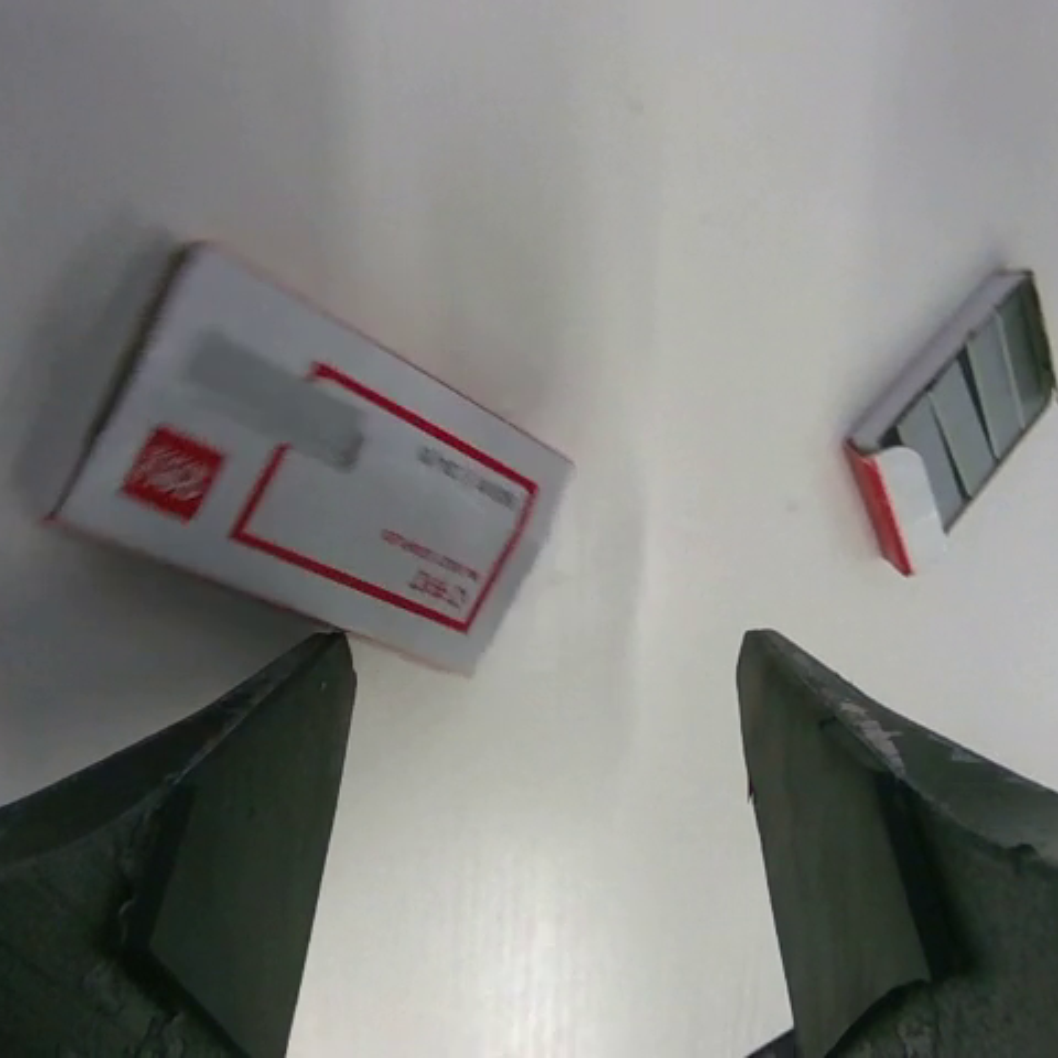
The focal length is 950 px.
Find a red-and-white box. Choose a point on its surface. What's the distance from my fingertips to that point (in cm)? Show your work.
Where the fingertips would meet: pixel (540, 652), depth ≈ 14.9 cm
Red-and-white box: pixel (294, 468), depth ≈ 13.0 cm
Forward = object depth − fingertip depth = 13.0 − 14.9 = -1.9 cm
Right of the fingertips ≈ -3.3 cm
Down from the fingertips ≈ -2.7 cm
Total distance = √(forward² + right² + down²) = √((-1.9)² + (-3.3)² + (-2.7)²) = 4.7 cm
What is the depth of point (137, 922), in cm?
7.3
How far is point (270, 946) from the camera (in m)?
0.11
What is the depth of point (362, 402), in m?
0.14
